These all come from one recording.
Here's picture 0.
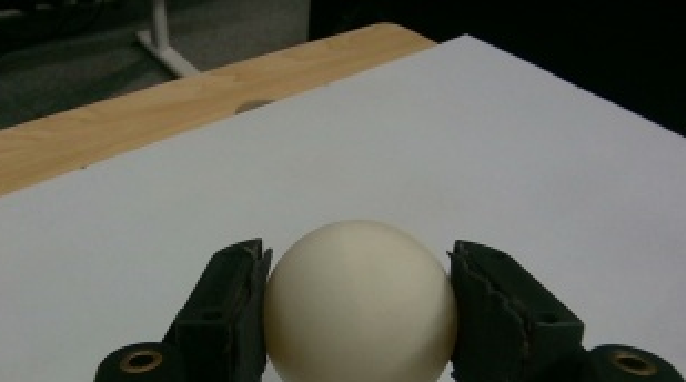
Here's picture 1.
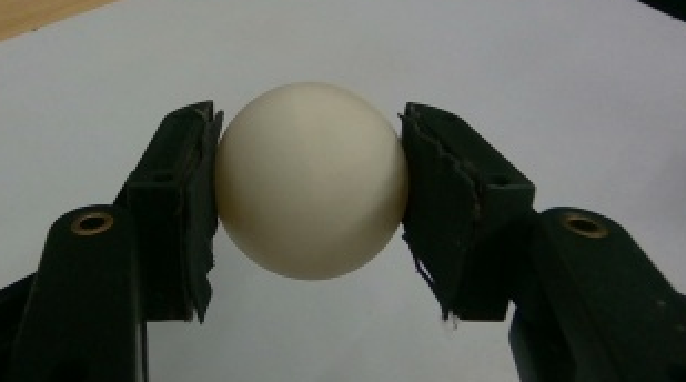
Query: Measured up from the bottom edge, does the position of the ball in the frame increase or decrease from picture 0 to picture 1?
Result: increase
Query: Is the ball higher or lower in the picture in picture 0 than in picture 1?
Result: lower
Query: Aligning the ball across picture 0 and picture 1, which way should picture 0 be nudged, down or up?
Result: up
